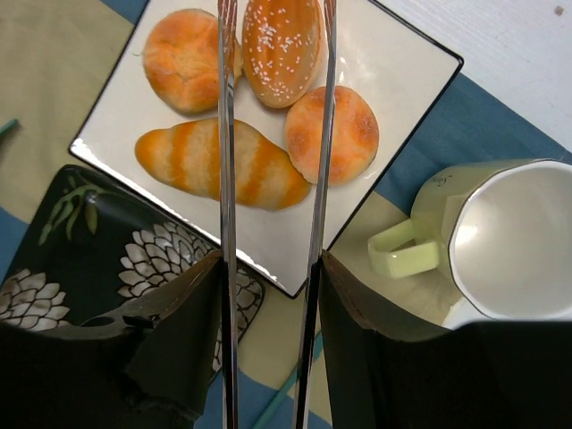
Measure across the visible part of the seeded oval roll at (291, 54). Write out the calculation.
True size ~ 5.5 cm
Edges: (242, 54), (323, 54)
Size in pixels = 323 - 242 = 81 px
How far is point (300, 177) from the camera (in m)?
0.252
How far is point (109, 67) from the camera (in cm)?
27.3
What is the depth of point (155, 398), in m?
0.071
